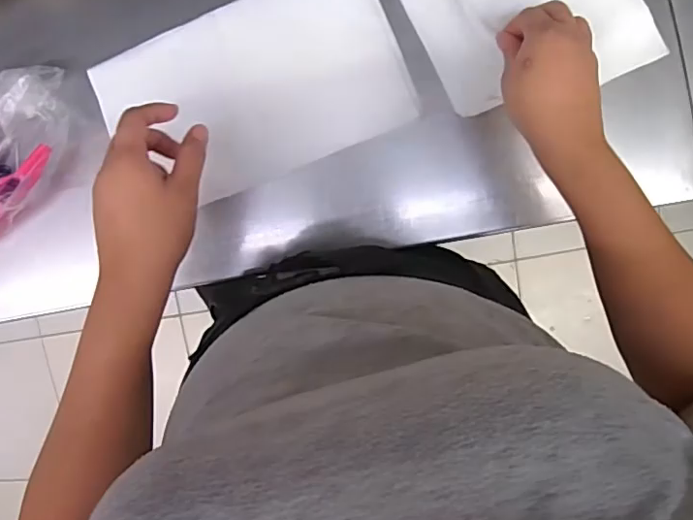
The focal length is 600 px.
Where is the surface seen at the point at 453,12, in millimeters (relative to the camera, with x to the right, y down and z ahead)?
(86, -204, 454)

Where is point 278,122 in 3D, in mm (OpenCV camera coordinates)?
(-55, -112, 474)

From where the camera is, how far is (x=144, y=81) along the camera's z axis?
0.477 metres

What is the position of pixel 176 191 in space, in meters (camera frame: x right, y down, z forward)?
(-0.108, -0.043, 0.366)

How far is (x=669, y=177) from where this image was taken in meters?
0.509

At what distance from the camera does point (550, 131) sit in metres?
0.370

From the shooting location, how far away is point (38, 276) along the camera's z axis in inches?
20.87

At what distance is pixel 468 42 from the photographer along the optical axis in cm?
45.7

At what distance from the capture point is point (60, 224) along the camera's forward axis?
21.09 inches

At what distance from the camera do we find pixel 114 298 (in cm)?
35.2

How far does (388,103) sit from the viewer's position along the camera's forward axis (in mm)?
479

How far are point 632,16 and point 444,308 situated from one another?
32.0 centimetres

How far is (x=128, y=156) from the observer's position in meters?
0.360

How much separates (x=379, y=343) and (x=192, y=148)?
0.190 meters

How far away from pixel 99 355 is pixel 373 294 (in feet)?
0.581
